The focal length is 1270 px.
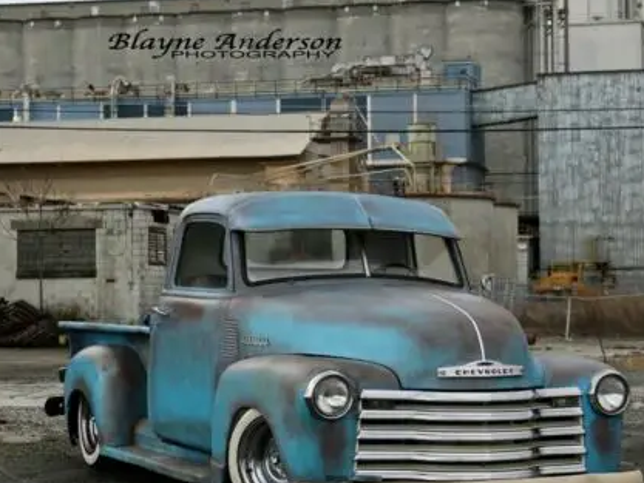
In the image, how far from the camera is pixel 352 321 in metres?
7.52

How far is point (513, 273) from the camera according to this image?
5033cm

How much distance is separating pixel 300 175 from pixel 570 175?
22.6 metres

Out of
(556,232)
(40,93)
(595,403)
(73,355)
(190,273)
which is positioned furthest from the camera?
(40,93)

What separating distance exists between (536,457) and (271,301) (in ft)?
6.40

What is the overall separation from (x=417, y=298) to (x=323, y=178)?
38.4m

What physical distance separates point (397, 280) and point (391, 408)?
1674 mm

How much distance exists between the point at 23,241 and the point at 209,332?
2813 centimetres

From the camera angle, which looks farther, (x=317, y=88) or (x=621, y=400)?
(x=317, y=88)

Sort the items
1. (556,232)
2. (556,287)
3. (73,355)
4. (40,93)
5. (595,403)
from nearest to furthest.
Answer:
(595,403)
(73,355)
(556,287)
(556,232)
(40,93)

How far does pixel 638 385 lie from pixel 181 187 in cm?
3012

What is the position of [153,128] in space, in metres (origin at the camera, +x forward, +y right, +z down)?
(50.21, -6.64, -4.45)

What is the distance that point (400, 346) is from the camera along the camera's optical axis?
23.6 ft

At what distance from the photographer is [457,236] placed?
9316 mm

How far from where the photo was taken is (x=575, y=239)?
208 feet

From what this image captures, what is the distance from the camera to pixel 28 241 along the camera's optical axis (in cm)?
3551

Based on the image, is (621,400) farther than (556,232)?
No

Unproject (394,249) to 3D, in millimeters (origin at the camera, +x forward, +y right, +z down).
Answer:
(8773, 503, 53)

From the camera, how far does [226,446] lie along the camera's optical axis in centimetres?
781

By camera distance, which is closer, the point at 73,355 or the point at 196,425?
the point at 196,425

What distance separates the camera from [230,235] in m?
8.61

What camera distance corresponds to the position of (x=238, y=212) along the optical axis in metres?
8.66

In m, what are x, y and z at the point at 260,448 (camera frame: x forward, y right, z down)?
(7.68, -0.37, 1.24)
